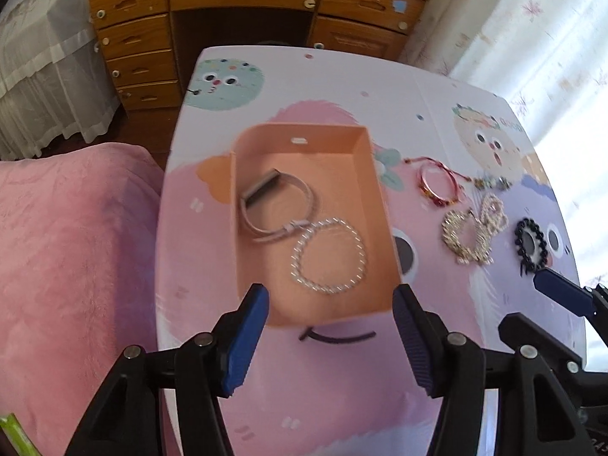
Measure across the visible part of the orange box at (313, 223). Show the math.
Real size ~ 18.7 cm
Edge pixels: (305, 123), (322, 324)
Size in pixels = sqrt((322 - 305)**2 + (324 - 123)**2) = 202 px
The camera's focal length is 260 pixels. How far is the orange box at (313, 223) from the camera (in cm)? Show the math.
Depth = focal length * real size / size in pixels = 260 * 18.7 / 202 = 24.1 cm
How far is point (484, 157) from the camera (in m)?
0.367
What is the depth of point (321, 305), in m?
0.221
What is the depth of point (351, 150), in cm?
28.5
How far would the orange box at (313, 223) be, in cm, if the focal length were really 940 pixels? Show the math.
Depth = focal length * real size / size in pixels = 940 * 18.7 / 202 = 87.0 cm
